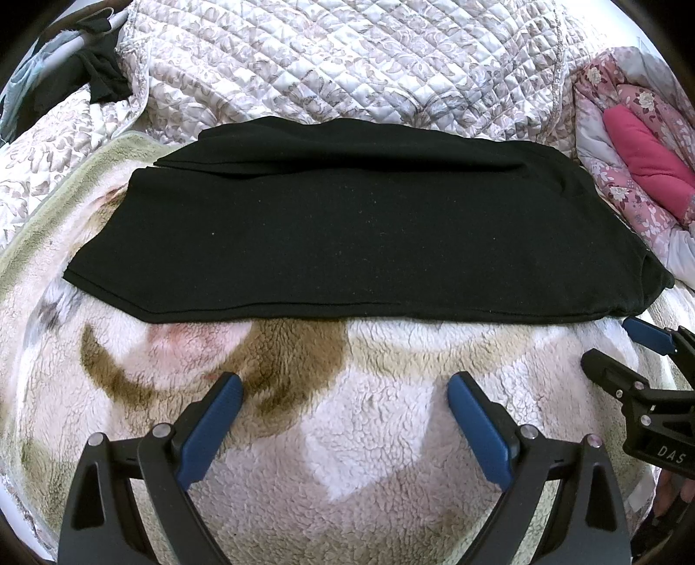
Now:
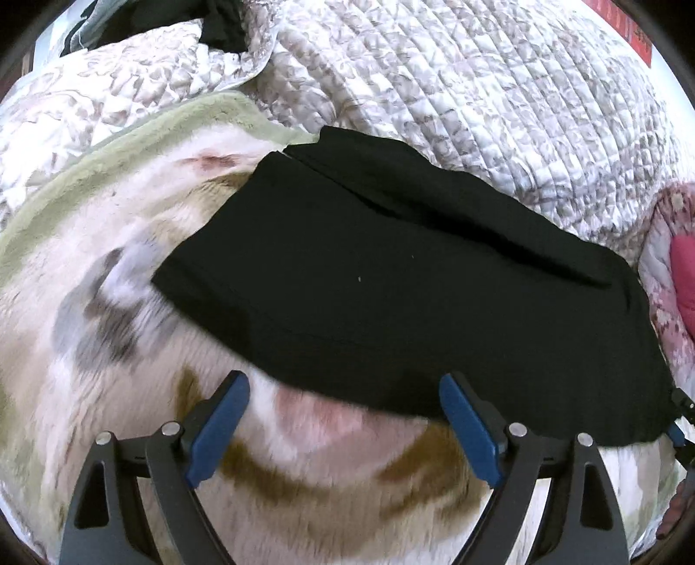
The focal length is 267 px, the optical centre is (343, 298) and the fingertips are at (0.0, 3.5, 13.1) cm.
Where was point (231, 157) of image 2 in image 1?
[124, 184]
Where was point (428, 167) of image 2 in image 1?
[287, 127]
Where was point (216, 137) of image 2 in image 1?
[118, 175]
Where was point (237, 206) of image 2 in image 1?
[119, 215]
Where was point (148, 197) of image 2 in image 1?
[72, 235]
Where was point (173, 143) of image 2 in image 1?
[86, 191]
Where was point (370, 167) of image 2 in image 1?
[223, 147]
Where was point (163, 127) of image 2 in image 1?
[75, 183]
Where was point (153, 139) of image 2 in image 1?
[70, 194]
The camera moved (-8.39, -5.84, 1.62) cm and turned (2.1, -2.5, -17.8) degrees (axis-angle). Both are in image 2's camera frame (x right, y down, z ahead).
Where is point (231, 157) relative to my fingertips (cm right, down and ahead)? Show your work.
Match in image 1: (124, 184)
Lens distortion: too large to triangulate
Depth ≈ 21.0 cm
Right of the camera ≈ -10.5 cm
Down from the camera ≈ -13.3 cm
Offset = (right, down, depth) − fingertips = (-10.5, -13.3, 21.0) − (0.0, 3.5, 13.1) = (-10.5, -16.8, 7.9) cm
Would the fingertips close on that exact spot? no
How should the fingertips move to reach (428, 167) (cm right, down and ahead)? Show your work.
Match in image 1: (287, 127)
Lens distortion: too large to triangulate
Depth ≈ 25.2 cm
Right of the camera ≈ 9.1 cm
Down from the camera ≈ -14.1 cm
Offset = (right, down, depth) − fingertips = (9.1, -14.1, 25.2) − (0.0, 3.5, 13.1) = (9.1, -17.6, 12.1) cm
Would the fingertips close on that exact spot? no
